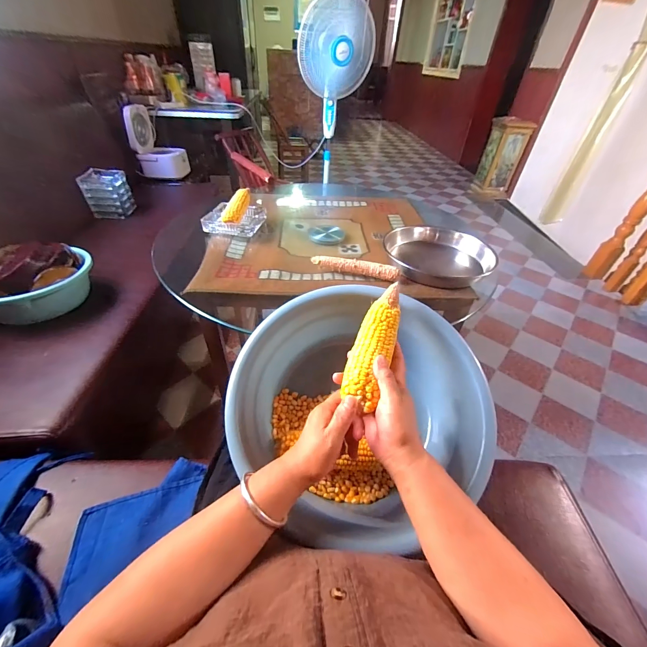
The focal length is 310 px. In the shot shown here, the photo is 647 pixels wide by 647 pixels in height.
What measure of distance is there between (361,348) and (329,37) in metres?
2.094

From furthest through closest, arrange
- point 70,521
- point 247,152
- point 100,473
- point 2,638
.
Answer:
point 247,152, point 100,473, point 70,521, point 2,638

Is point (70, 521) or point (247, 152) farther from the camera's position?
point (247, 152)

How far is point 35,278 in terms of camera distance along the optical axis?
0.809m

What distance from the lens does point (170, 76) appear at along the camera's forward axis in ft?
6.004

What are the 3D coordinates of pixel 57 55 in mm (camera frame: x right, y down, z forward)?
(-1175, -1182, 1333)

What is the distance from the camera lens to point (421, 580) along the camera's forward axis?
29.6 centimetres

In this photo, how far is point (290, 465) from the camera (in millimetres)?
343

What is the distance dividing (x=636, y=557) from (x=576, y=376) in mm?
735

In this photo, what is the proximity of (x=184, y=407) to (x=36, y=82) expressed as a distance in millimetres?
1512

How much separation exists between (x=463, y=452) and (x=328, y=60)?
2198 mm

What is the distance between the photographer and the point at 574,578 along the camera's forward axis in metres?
0.489

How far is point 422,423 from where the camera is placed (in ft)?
1.645

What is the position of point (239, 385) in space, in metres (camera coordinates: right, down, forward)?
(-0.117, 0.086, 0.421)

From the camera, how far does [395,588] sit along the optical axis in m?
0.274

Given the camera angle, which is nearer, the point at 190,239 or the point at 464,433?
the point at 464,433

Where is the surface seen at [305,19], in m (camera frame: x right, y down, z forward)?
(-0.100, -1.673, 1.684)

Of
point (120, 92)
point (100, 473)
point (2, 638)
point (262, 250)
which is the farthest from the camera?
point (120, 92)

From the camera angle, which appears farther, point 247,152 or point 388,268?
point 247,152

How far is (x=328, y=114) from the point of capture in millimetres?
2053

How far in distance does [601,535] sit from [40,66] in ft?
8.851

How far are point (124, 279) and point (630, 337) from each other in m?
2.276

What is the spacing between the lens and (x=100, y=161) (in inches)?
65.12
